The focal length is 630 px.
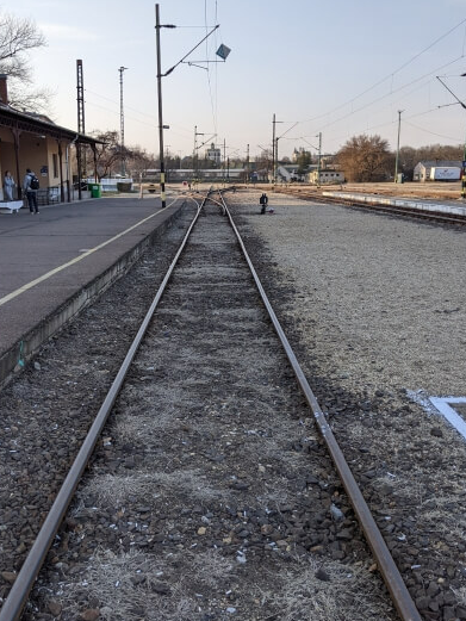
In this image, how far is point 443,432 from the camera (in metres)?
4.76

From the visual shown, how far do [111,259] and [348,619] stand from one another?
394 inches

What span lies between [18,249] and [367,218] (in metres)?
17.1

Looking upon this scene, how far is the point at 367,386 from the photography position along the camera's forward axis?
18.9 feet

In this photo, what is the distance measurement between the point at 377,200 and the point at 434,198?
4858mm

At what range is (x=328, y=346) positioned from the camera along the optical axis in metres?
7.16

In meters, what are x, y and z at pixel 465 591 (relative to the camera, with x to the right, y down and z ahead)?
(1.07, 1.29, 2.93)

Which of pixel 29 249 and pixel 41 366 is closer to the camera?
pixel 41 366

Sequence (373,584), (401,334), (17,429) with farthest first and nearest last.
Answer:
(401,334), (17,429), (373,584)

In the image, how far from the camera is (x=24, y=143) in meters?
35.0

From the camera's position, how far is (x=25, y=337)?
20.7 ft

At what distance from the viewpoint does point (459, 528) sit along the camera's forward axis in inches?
136

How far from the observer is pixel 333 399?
17.8 feet

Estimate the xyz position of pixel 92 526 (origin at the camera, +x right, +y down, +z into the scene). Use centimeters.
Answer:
(-77, 118, 343)

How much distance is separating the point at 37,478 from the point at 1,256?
9.35 metres

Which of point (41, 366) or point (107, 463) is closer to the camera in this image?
point (107, 463)

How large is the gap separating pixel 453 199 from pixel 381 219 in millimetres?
14482

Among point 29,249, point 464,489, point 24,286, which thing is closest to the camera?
point 464,489

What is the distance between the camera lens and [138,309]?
924cm

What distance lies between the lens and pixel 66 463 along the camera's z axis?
4169mm

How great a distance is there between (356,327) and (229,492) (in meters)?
4.66

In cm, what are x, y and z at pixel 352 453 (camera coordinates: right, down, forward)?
(82, 98, 437)

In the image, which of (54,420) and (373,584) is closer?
(373,584)
